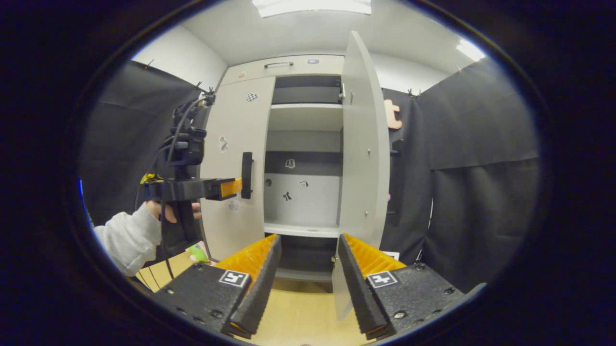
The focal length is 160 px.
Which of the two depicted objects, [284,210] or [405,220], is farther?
[405,220]

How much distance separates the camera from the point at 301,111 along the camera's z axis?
0.46 meters

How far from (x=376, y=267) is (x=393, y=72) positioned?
1.58 meters

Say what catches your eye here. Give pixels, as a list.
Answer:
- grey sleeve (127,238)
- floor (298,307)

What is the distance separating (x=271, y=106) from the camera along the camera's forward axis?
0.43m

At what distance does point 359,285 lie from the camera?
0.06m

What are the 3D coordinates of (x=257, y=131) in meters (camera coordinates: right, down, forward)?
(-0.155, -0.156, 0.433)

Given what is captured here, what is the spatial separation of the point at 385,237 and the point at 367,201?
975 millimetres

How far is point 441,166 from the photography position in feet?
2.54

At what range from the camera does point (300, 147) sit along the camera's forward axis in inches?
28.70

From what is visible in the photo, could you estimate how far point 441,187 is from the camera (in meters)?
0.79

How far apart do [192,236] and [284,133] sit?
0.67 m

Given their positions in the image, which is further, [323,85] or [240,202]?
[323,85]

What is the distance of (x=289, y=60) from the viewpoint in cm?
44.4

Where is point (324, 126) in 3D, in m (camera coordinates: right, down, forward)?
(0.065, -0.244, 0.628)

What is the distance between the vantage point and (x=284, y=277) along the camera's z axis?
460 millimetres

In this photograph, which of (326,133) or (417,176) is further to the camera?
(417,176)

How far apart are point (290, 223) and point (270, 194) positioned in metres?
0.21
